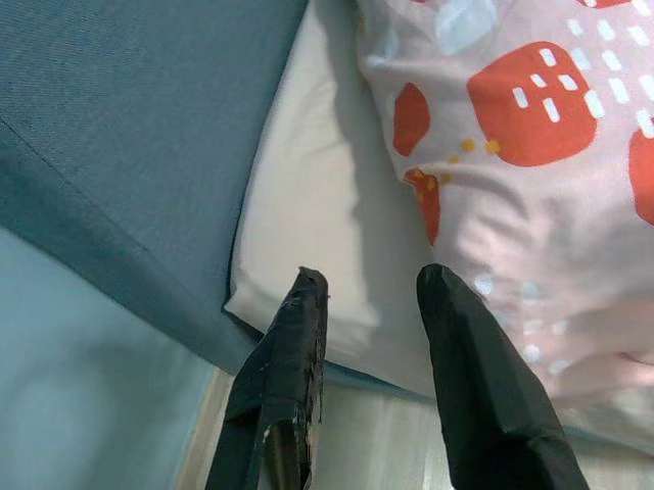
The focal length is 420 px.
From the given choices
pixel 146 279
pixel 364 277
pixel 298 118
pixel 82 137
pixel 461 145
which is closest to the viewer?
pixel 82 137

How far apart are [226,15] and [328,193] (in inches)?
7.02

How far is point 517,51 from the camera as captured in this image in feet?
0.916

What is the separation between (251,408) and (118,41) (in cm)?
24.2

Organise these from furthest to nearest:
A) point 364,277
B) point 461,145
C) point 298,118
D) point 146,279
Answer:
point 298,118 → point 364,277 → point 146,279 → point 461,145

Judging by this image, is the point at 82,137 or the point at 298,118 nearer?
the point at 82,137

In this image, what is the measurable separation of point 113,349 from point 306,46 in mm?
410

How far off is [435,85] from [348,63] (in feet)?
0.655

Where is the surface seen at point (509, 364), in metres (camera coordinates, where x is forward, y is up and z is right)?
(0.069, -0.019, 0.029)

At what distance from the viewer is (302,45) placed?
0.519m

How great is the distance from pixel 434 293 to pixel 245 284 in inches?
12.58

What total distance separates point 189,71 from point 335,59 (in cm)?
23.5

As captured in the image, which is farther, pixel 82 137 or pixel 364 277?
pixel 364 277

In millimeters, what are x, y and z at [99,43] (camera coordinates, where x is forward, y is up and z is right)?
(218, 108, -123)

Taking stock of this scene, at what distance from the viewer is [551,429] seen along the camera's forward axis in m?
0.061

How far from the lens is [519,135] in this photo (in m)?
0.254

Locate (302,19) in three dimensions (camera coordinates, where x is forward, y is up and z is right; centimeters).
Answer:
(54.3, 29.9, -3.9)

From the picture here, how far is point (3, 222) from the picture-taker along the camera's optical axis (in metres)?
0.265

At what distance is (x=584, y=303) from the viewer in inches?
9.44

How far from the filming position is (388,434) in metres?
0.697

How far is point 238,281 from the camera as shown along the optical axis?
0.397m

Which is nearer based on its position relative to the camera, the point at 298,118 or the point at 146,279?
the point at 146,279

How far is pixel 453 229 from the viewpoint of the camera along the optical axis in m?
0.267
